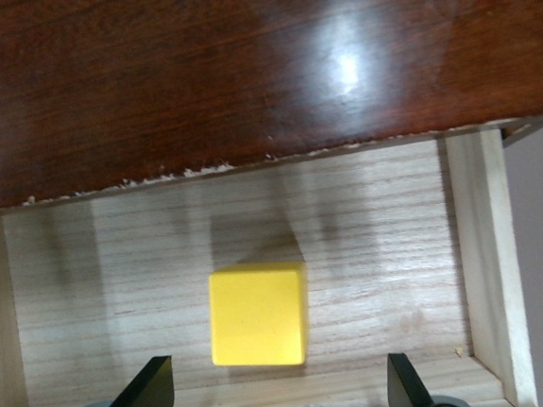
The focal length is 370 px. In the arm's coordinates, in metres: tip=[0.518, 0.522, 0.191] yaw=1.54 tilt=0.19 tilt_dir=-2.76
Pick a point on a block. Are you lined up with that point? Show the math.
Block: pixel (258, 314)
Where the gripper would land: (286, 346)
Error right in the image ≈ -0.015 m
Error up in the image ≈ 0.017 m
Image right, in the arm's axes = (cos(yaw), sin(yaw)) = (cos(1.54), sin(1.54)) = (0.031, 1.000)
Image up, in the arm's axes = (-sin(yaw), cos(yaw)) = (-1.000, 0.031)
Move = error right × image right + error up × image up = -0.015 × (0.031, 1.000) + 0.017 × (-1.000, 0.031) = (-0.017, -0.014) m
Goal = tip + move = (0.518, 0.522) + (-0.017, -0.014) = (0.501, 0.508) m
Length of the move = √((-0.017)² + (-0.014)²) = 0.022 m
Lined up (within 0.02 m)? 0.022 ≥ 0.02, so no
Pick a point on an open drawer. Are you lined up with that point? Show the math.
Open drawer: pixel (398, 236)
Where the gripper would land: (286, 346)
Error right in the image ≈ 0.067 m
Error up in the image ≈ 0.058 m
Image right, in the arm's axes = (cos(yaw), sin(yaw)) = (cos(1.54), sin(1.54)) = (0.031, 1.000)
Image up, in the arm's axes = (-sin(yaw), cos(yaw)) = (-1.000, 0.031)
Move = error right × image right + error up × image up = 0.067 × (0.031, 1.000) + 0.058 × (-1.000, 0.031) = (-0.056, 0.069) m
Goal = tip + move = (0.518, 0.522) + (-0.056, 0.069) = (0.462, 0.591) m
Length of the move = √((-0.056)² + 0.069²) = 0.089 m
Lined up (within 0.02 m)? 0.089 ≥ 0.02, so no
